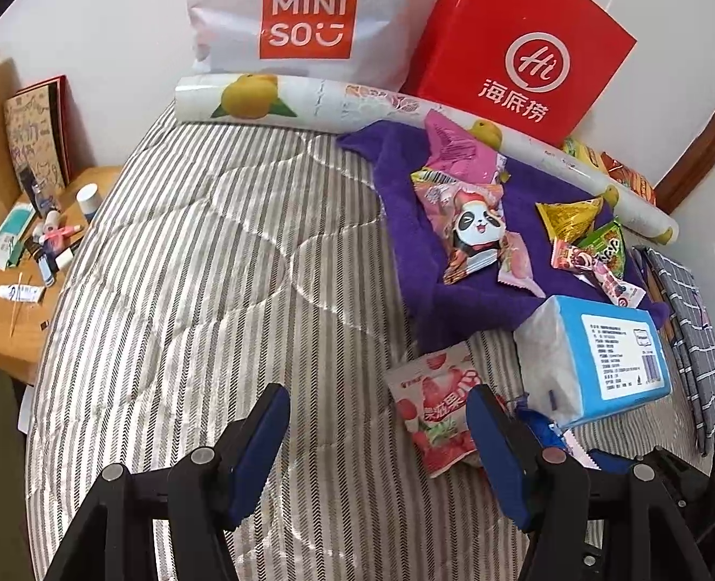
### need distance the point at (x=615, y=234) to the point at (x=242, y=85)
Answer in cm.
The direct distance between the point at (x=615, y=234) and the point at (x=242, y=85) works out to 42.3 cm.

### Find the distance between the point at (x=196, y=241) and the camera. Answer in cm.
The z-distance from the camera to the point at (x=196, y=241) is 22.0 cm.

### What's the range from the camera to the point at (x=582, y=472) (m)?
Relative to the camera, the point at (x=582, y=472) sits at a depth of 0.059 m.

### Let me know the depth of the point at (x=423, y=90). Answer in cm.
The point at (x=423, y=90) appears at a camera distance of 33.3 cm.

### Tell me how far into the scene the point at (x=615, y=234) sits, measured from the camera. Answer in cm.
From where the picture was taken, the point at (x=615, y=234) is about 28.8 cm away.

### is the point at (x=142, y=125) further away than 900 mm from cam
no

